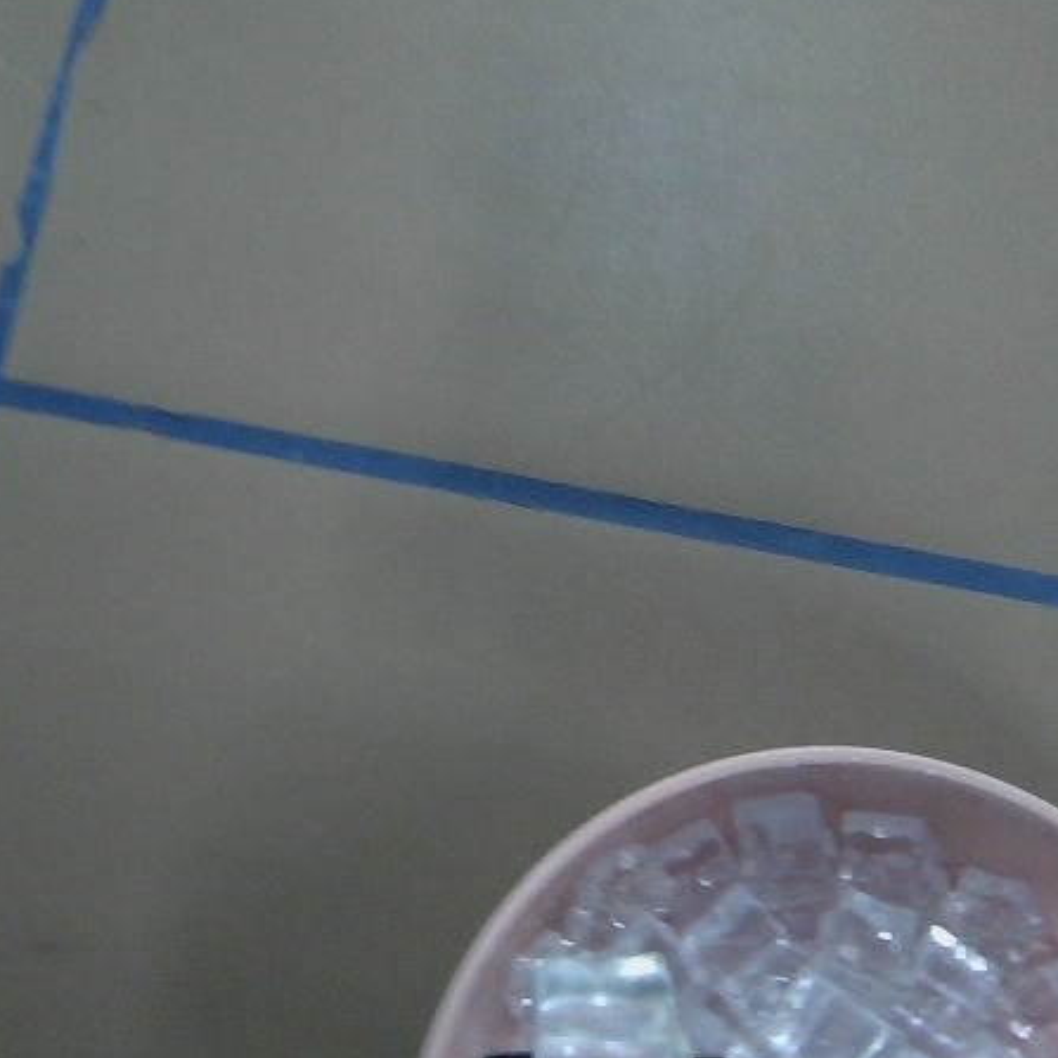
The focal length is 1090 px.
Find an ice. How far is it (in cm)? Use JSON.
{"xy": [609, 1042], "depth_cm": 14.4}
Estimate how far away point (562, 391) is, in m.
0.375
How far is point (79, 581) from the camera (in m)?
0.370
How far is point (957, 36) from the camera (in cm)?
39.1
